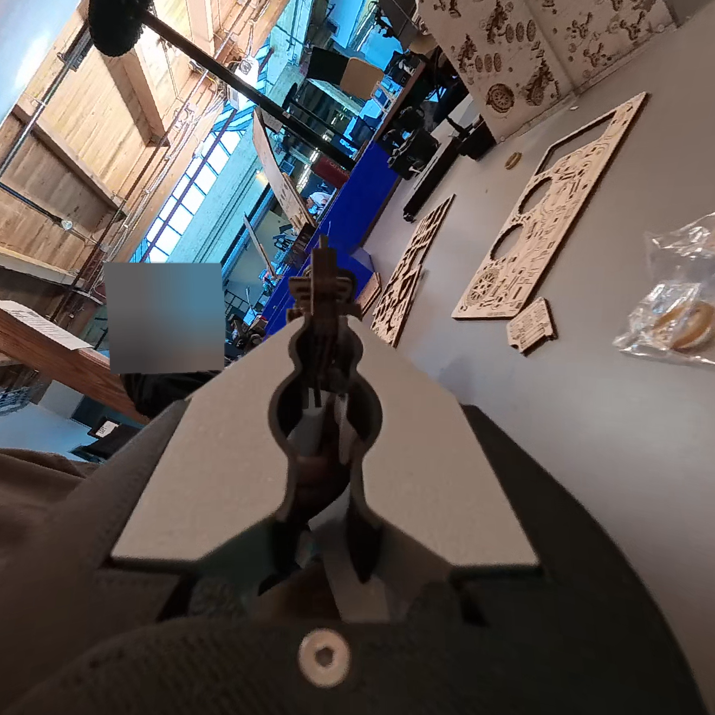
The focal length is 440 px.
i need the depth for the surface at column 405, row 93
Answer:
2.541 m
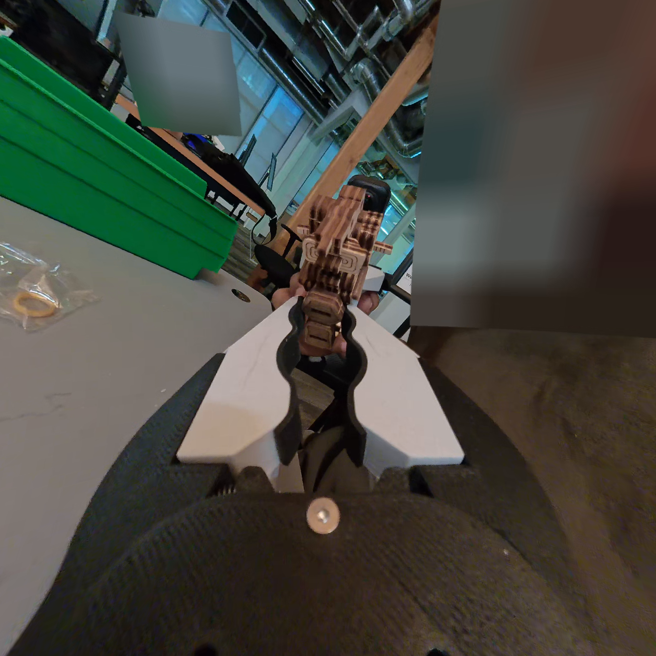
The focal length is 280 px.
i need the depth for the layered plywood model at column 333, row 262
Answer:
0.117 m
